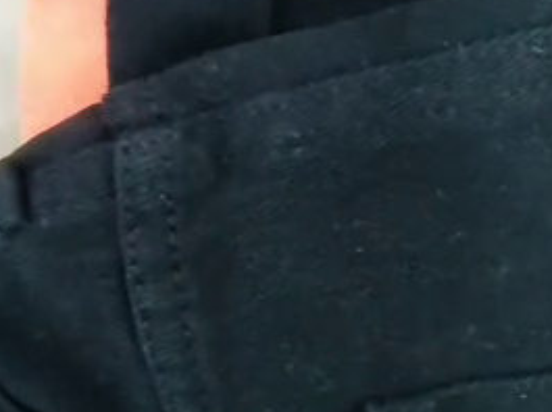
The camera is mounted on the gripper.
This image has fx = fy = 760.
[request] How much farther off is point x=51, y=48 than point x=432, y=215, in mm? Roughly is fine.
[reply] 34
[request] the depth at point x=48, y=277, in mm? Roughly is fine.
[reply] 121
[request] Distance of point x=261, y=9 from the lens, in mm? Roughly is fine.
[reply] 121
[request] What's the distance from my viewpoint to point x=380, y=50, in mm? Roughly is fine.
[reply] 110
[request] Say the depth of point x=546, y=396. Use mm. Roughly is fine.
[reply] 124
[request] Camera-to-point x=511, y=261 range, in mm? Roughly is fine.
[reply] 118
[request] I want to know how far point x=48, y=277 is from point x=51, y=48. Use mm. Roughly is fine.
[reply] 55
